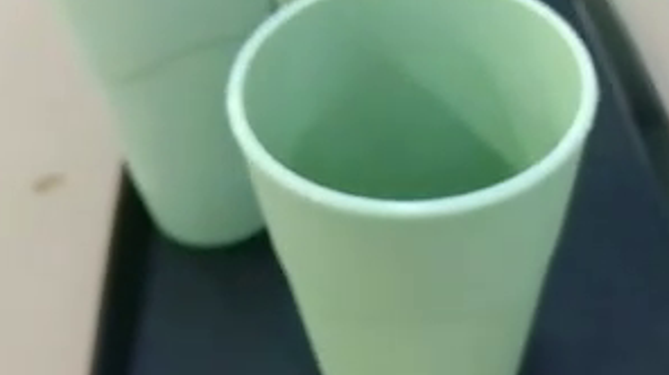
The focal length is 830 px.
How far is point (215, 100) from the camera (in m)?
0.298
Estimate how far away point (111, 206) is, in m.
0.386
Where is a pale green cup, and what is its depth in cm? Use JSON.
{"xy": [412, 109], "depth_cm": 24.7}
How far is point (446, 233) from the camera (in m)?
0.171
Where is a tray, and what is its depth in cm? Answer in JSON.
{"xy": [643, 324], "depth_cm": 32.0}
